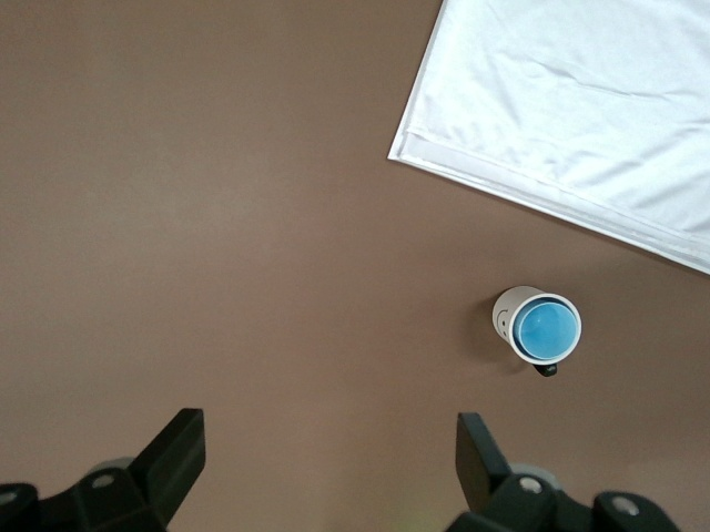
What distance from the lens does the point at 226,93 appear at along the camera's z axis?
59.8 cm

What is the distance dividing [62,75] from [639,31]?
800 millimetres

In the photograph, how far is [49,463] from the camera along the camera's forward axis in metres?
0.669

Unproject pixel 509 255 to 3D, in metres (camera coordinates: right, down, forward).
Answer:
(0.221, -0.022, 0.628)

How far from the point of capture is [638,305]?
638mm

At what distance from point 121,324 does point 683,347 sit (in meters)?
0.850

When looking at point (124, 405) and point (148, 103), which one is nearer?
point (148, 103)

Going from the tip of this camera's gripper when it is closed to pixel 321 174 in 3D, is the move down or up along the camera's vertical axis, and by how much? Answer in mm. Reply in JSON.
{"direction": "up", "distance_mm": 199}

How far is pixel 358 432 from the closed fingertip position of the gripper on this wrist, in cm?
53.4

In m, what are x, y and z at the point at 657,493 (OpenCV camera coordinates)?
(0.475, 0.355, 0.679)

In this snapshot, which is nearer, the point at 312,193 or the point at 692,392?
the point at 312,193

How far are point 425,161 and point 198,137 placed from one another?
0.323 meters

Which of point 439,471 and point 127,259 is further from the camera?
point 439,471

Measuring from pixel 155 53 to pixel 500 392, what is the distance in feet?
2.301

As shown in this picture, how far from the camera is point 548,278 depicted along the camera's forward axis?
2.076 feet

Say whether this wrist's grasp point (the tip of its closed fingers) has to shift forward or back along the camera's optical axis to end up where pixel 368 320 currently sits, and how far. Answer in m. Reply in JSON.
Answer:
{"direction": "forward", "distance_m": 0.476}

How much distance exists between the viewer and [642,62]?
23.27 inches

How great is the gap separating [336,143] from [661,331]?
561mm

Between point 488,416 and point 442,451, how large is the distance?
92 millimetres

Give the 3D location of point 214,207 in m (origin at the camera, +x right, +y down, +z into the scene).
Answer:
(-0.207, -0.091, 0.618)

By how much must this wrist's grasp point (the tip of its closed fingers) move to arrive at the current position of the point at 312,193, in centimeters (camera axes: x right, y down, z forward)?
(-5.6, -17.3, 45.2)

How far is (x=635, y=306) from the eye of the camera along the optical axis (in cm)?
63.8

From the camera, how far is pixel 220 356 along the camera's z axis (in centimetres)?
64.7

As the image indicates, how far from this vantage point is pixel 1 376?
64.9 centimetres

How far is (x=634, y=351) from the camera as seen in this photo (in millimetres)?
648
